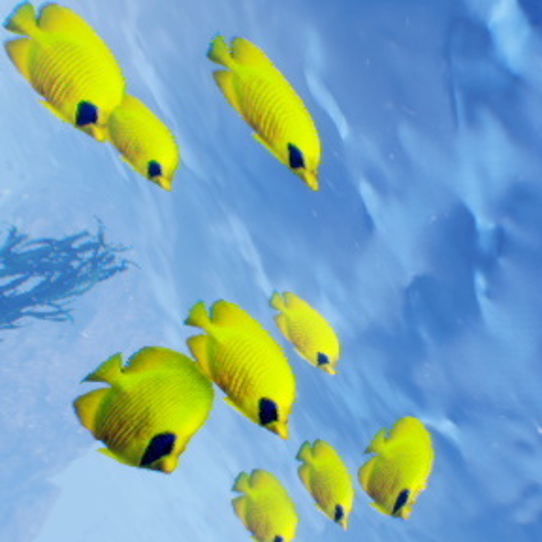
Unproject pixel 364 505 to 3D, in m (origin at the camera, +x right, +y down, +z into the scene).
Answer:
(3.02, 7.66, 18.46)

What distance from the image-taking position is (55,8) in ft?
11.7

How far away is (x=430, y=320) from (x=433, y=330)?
0.22 metres

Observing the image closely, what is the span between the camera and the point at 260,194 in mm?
16543

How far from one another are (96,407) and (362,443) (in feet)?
51.5

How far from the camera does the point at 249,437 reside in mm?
24895

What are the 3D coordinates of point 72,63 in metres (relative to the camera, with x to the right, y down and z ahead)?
(-0.99, -1.03, 3.56)

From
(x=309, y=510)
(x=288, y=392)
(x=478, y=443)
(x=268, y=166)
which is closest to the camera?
(x=288, y=392)

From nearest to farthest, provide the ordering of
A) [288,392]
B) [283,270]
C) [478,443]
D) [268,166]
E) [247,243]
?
1. [288,392]
2. [478,443]
3. [268,166]
4. [283,270]
5. [247,243]

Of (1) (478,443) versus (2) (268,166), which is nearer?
(1) (478,443)

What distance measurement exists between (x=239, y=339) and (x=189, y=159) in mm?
17356

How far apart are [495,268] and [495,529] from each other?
6891 millimetres

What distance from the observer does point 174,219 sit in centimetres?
2213

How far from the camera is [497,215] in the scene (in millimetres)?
10109

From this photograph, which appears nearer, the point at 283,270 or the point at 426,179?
the point at 426,179

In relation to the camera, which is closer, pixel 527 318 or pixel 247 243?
pixel 527 318

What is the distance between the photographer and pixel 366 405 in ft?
52.6

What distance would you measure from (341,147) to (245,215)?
5203 millimetres

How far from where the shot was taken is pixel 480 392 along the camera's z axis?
39.1 feet

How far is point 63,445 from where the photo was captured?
26002mm

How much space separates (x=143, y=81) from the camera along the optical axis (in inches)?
779

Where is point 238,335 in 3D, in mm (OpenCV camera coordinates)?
(-119, 270, 2404)

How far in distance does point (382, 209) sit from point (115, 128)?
9537 millimetres
